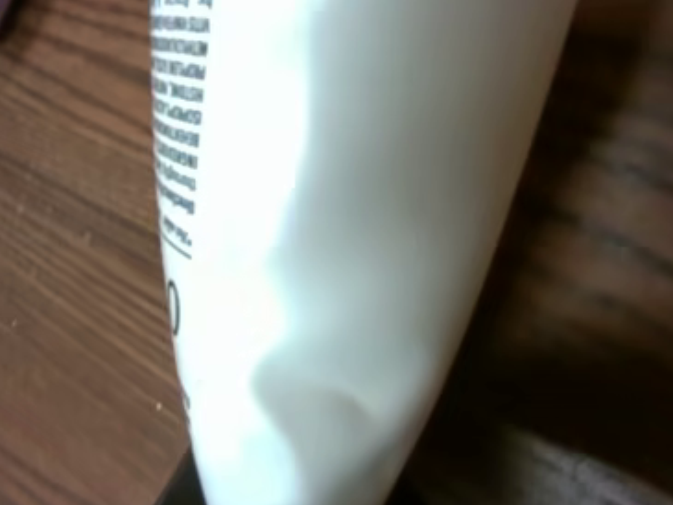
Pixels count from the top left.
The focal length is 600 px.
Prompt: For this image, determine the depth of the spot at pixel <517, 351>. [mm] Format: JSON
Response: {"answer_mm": 99}

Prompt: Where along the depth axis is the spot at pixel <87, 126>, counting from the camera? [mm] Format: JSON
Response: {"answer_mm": 135}

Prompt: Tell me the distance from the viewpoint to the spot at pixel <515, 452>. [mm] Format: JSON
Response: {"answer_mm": 104}

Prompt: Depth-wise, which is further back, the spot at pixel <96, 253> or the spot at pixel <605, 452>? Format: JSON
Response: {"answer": "spot at pixel <96, 253>"}

